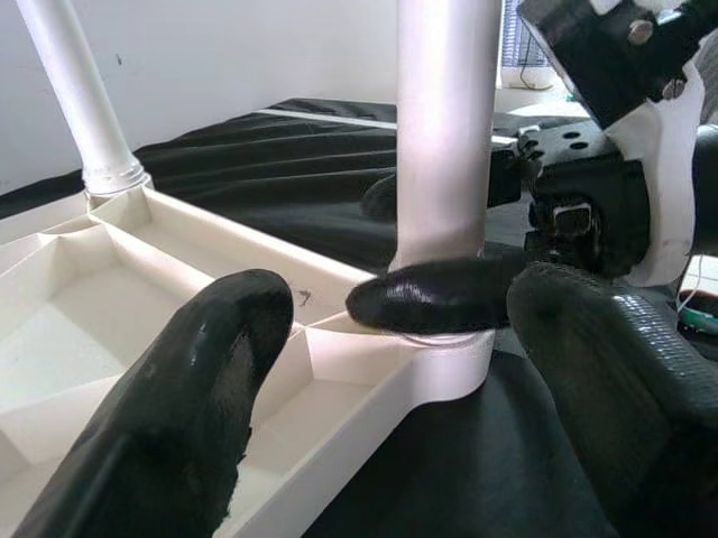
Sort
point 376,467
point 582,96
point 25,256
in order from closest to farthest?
point 582,96 → point 376,467 → point 25,256

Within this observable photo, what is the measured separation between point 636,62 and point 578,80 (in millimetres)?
16

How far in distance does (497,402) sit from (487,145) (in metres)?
0.126

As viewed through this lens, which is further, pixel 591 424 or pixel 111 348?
pixel 111 348

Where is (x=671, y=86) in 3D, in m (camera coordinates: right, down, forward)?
(0.086, -0.052, 0.130)

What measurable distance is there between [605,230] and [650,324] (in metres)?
0.096

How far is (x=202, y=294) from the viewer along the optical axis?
8.1 centimetres

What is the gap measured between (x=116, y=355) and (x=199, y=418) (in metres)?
0.224

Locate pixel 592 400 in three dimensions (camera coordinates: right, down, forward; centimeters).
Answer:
(3.5, 2.0, 7.0)

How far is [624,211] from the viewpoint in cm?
14.8

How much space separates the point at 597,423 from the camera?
0.069 m

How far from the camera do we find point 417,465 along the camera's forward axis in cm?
20.2

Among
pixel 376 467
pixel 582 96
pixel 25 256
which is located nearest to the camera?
pixel 582 96

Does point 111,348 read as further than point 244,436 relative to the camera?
Yes

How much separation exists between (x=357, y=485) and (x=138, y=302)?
187 mm

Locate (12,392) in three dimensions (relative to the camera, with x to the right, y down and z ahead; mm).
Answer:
(-178, 62, 230)

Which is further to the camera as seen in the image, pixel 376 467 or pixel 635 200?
pixel 376 467

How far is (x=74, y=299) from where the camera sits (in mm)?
300

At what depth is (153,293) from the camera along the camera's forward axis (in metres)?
0.299

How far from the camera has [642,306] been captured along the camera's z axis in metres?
0.070

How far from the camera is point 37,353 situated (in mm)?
256

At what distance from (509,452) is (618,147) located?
134mm

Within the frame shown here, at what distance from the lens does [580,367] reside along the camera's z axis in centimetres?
7.3
